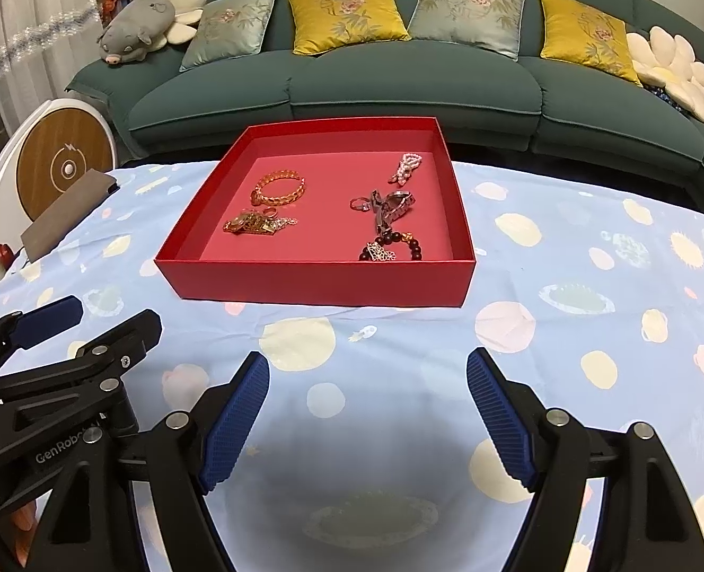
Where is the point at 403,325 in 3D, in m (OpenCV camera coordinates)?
(0.036, 0.028, 0.226)

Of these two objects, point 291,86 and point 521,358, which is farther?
point 291,86

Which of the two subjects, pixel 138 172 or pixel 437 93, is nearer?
pixel 138 172

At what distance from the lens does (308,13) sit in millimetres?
888

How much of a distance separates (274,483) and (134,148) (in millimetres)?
1370

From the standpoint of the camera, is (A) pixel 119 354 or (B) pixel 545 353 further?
(B) pixel 545 353

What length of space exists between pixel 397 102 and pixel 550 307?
0.71m

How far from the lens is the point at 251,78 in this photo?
0.81 m

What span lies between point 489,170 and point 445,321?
8.65 inches

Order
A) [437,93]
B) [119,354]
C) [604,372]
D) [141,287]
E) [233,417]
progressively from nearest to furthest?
[233,417] → [119,354] → [604,372] → [141,287] → [437,93]

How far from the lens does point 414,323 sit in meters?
0.23

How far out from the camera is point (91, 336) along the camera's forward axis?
241 millimetres

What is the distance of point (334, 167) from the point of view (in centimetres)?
37.0

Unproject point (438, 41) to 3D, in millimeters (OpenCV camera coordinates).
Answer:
(296, -853, 879)

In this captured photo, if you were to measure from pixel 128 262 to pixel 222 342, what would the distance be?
0.593 ft

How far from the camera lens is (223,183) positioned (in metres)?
0.32

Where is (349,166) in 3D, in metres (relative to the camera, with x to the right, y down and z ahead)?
(-0.004, -0.142, 0.369)

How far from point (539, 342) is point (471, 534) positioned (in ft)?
0.46

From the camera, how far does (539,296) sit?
0.754ft

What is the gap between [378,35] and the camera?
0.89 meters

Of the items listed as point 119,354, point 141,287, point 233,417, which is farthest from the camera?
point 141,287

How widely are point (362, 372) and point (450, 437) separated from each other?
0.07 meters

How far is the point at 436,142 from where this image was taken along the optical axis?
1.118 ft
